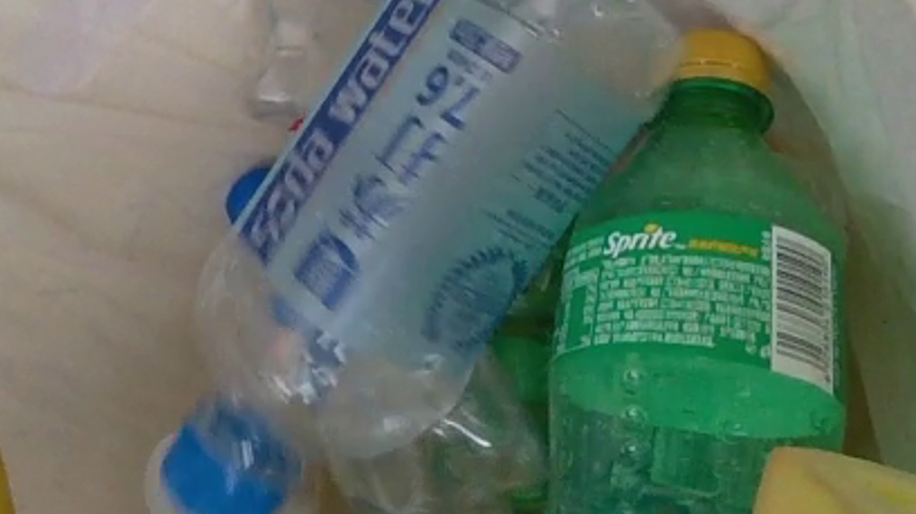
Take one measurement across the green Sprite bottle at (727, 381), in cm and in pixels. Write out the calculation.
Real size ~ 5.7 cm
Opposite edges: (551, 359), (843, 397)
Apparent size = sqrt((843 - 551)**2 + (397 - 359)**2) = 294 px
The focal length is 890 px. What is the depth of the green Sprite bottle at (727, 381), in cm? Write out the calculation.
Distance from the camera = focal length * real size / apparent size = 890 * 5.7 / 294 = 17.3 cm
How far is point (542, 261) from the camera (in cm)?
20.0
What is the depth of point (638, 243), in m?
0.19
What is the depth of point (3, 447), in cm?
26.0
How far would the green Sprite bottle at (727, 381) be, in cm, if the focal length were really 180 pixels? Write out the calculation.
Distance from the camera = focal length * real size / apparent size = 180 * 5.7 / 294 = 3.5 cm
